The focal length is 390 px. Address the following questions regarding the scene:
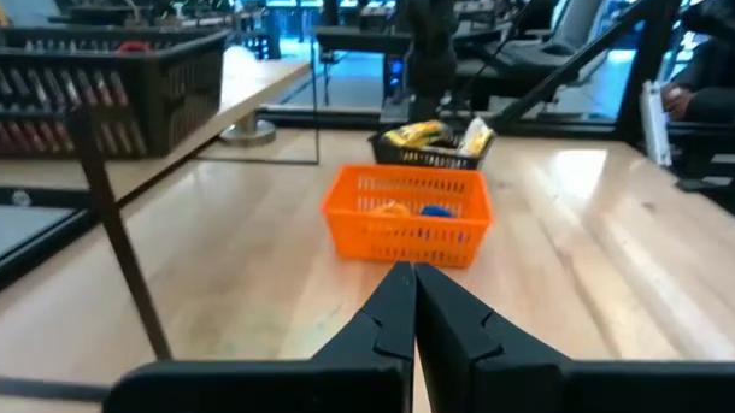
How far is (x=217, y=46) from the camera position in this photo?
251 millimetres

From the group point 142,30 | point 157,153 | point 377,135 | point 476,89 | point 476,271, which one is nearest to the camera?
point 157,153

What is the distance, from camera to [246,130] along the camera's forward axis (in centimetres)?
70.1

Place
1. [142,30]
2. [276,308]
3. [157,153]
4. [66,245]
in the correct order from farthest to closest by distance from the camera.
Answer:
1. [66,245]
2. [276,308]
3. [142,30]
4. [157,153]

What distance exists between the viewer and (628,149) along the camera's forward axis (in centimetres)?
68.1

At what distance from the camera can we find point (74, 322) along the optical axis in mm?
314

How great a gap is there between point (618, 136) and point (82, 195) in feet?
2.690

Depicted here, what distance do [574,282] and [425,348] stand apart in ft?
1.065

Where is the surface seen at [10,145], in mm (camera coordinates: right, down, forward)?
(-181, -31, 198)

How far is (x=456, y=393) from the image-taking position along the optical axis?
0.067 metres

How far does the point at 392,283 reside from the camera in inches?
3.50

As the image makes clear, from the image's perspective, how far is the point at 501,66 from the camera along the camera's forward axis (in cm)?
93.3

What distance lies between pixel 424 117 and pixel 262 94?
41.6cm

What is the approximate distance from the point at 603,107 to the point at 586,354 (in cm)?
72.3

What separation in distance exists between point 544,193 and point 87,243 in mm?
550

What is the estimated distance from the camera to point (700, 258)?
0.386 m

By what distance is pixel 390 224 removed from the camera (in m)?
0.350

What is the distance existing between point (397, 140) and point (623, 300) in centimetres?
32.1

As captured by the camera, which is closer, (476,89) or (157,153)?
(157,153)

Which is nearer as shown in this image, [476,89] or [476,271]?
[476,271]

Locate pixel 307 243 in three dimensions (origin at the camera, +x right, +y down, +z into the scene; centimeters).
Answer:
(-6.3, 4.0, 41.5)

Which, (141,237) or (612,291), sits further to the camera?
(141,237)

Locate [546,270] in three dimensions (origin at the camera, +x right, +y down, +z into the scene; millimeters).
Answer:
(172, 61, 370)
